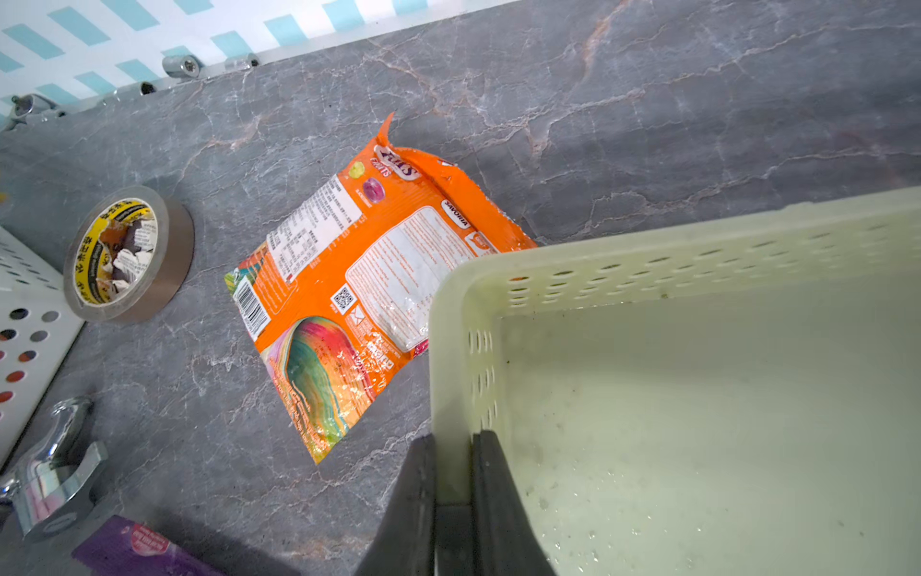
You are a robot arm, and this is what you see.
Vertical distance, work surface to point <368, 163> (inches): 1
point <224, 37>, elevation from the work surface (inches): 0
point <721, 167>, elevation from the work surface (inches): 0
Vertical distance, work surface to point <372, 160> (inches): 1
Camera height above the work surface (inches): 7
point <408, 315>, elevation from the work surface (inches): 1
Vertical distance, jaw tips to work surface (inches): 3
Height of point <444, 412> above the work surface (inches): 4
